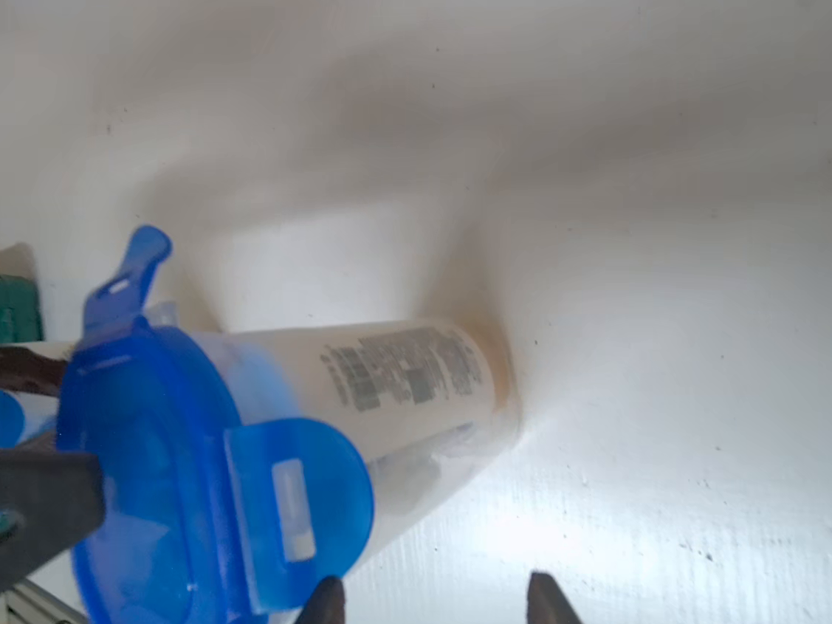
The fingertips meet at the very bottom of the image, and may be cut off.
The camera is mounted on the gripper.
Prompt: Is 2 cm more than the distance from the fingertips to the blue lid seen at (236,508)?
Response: no

